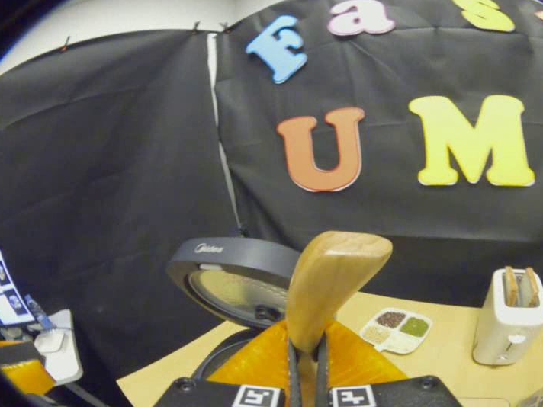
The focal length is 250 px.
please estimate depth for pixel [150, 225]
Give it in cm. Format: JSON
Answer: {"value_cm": 94.4}
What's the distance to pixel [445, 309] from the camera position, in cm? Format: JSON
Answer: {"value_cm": 48.8}
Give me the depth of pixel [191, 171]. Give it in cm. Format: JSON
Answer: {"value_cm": 97.5}
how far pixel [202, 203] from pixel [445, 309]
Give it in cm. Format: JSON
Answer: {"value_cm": 97.9}
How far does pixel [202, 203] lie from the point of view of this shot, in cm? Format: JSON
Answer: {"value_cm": 100.4}
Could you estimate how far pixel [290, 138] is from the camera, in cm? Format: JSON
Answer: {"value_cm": 86.7}
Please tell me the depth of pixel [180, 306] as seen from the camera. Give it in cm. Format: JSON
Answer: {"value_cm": 100.0}
